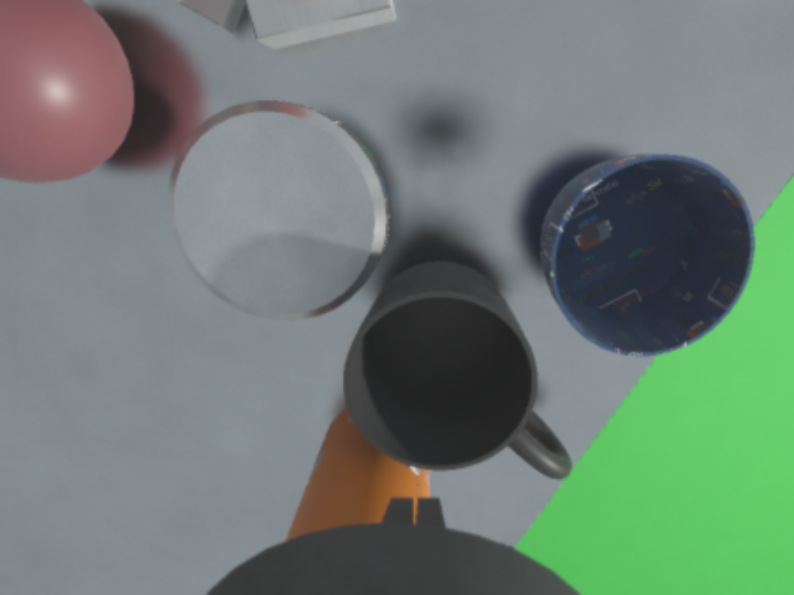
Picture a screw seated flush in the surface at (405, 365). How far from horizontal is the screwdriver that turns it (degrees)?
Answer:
90
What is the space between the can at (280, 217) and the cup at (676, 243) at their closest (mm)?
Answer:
63
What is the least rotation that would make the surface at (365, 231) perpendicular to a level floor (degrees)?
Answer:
88
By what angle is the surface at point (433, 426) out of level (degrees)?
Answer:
88
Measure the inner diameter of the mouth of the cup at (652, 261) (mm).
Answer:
72
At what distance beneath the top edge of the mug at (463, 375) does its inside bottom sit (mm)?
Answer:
62
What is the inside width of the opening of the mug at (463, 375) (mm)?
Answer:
68
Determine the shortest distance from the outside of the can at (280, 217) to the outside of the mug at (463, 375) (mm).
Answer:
8
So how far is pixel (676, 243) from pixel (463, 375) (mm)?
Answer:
114
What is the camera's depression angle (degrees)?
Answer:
75
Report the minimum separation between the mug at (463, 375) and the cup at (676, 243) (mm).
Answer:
16
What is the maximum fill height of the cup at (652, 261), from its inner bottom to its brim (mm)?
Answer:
48
